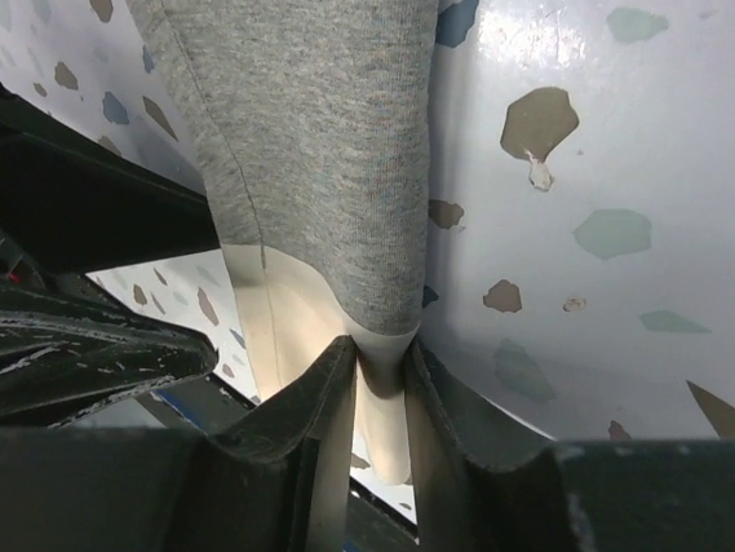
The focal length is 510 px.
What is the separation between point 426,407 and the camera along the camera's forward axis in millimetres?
90

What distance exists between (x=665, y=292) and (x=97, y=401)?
0.461 feet

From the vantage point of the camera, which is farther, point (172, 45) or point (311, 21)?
point (172, 45)

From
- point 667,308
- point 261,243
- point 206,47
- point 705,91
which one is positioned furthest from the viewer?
point 261,243

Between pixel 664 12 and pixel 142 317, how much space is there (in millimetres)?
125

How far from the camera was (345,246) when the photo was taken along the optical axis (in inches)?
4.78

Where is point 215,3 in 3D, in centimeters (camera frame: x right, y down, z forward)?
(-3.4, -6.1, 11.5)

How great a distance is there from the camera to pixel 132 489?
0.03m

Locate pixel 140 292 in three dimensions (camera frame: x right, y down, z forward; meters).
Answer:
(-0.124, 0.009, 0.281)

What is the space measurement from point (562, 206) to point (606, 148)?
0.01m

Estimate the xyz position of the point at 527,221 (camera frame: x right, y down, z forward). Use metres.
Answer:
(0.033, -0.011, 0.105)

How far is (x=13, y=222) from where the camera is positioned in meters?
0.17

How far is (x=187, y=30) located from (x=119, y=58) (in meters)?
0.07

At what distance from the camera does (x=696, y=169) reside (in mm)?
80

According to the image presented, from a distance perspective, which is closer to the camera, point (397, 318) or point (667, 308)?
point (667, 308)

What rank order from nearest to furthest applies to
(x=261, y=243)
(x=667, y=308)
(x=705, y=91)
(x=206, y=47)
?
1. (x=705, y=91)
2. (x=667, y=308)
3. (x=206, y=47)
4. (x=261, y=243)

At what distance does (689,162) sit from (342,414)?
7.1 cm

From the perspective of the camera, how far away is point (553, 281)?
0.354 feet

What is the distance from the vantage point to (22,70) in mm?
227

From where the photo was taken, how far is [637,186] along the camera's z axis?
87 millimetres

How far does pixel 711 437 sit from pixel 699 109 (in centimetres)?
6.8

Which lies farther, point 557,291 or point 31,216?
point 31,216

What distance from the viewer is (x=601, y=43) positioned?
8.0 centimetres
